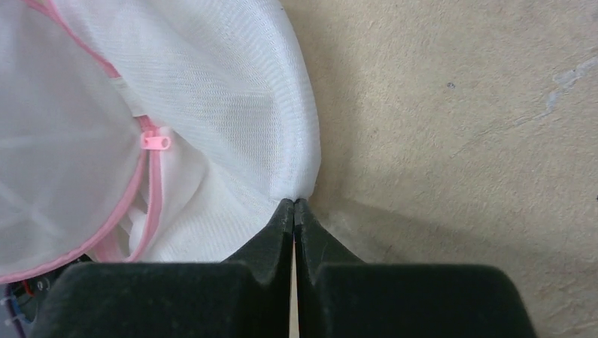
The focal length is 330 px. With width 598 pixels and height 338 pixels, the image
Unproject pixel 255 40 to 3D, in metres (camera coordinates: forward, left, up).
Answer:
(0.145, 0.019, 0.057)

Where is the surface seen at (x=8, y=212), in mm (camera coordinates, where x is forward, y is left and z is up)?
(167, 151, -23)

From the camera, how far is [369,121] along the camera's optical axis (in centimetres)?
15.0

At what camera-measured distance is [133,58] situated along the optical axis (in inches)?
6.47

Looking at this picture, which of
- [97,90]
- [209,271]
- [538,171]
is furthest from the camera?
[97,90]

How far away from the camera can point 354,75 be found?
152mm

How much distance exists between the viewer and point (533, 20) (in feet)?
0.377

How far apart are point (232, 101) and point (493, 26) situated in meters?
0.110

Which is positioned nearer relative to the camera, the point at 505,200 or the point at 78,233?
the point at 505,200

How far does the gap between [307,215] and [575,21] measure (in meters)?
0.112

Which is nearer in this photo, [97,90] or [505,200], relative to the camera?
[505,200]

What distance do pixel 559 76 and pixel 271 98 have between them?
0.360 feet

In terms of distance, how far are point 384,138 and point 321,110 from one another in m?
0.035

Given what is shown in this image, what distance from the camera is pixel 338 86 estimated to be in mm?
157

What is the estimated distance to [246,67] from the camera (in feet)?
0.499

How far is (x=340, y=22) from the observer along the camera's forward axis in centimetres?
15.3

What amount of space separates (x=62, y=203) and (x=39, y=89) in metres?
0.061

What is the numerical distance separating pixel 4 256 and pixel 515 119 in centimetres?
25.2

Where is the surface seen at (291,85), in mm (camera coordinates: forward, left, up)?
(142, 3, 36)

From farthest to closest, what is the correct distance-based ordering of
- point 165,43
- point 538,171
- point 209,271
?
1. point 165,43
2. point 538,171
3. point 209,271

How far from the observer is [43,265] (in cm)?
18.1

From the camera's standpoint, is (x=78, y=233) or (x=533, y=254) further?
(x=78, y=233)

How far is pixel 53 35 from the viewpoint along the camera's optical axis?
0.173 metres
